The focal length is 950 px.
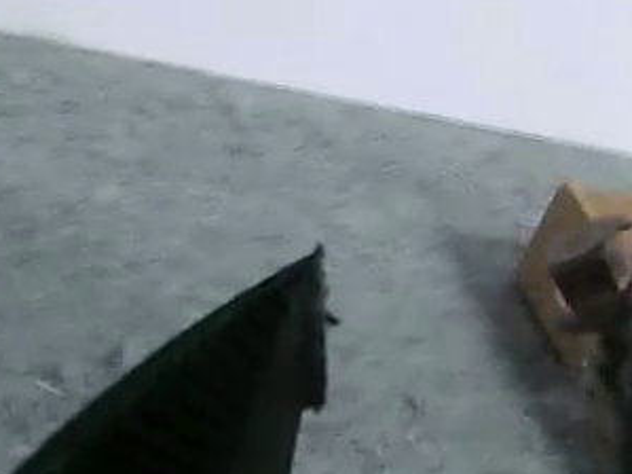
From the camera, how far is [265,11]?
463 millimetres

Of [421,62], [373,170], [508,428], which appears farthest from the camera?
[421,62]

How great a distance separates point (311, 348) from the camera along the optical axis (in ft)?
0.40

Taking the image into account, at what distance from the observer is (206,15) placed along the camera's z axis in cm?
46.0

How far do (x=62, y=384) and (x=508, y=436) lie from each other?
14.2cm

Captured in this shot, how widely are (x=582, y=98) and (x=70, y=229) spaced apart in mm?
308

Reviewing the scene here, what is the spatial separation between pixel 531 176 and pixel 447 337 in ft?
0.51

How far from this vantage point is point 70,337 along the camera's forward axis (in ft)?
0.97

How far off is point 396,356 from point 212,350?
0.746 ft

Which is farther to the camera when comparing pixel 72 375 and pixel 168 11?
pixel 168 11

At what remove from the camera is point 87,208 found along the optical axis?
34.8cm

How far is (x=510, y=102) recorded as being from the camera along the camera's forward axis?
1.696 feet

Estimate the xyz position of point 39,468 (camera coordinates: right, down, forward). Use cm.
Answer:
(-2.6, 2.1, 9.5)

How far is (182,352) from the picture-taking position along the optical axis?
0.11 m

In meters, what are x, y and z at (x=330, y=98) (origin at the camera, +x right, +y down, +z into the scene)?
(0.007, -0.070, 0.478)

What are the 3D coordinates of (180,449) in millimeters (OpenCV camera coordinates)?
(-13, 21, 99)

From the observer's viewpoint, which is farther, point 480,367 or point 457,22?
point 457,22

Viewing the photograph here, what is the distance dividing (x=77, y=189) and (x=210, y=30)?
142mm

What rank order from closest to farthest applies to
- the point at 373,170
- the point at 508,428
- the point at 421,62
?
the point at 508,428 → the point at 373,170 → the point at 421,62

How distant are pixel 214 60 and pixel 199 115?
60mm

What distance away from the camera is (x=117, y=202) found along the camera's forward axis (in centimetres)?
35.7

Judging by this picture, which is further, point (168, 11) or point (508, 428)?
point (168, 11)

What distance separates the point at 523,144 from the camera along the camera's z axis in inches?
20.01
